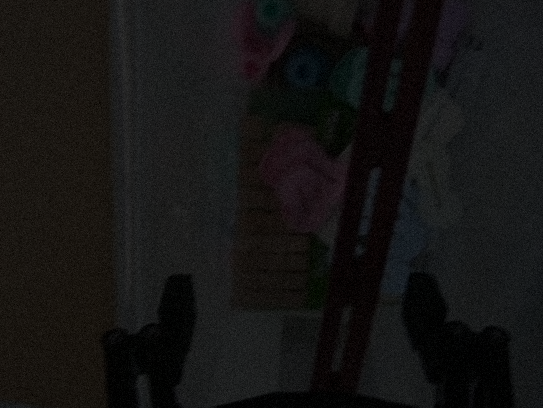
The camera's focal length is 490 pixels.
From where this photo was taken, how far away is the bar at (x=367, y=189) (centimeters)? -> ~16.7 cm.
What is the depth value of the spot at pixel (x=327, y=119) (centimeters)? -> ~30.6 cm.
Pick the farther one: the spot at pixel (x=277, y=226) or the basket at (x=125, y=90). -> The spot at pixel (x=277, y=226).
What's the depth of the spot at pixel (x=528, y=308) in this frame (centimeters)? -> ~36.1 cm.
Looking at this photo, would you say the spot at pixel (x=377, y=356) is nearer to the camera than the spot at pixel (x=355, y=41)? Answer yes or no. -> No.
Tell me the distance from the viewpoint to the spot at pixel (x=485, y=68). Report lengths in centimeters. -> ~30.8 cm.
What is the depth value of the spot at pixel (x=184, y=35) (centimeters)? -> ~31.6 cm.
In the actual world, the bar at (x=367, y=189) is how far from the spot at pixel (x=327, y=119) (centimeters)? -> ~14.7 cm.
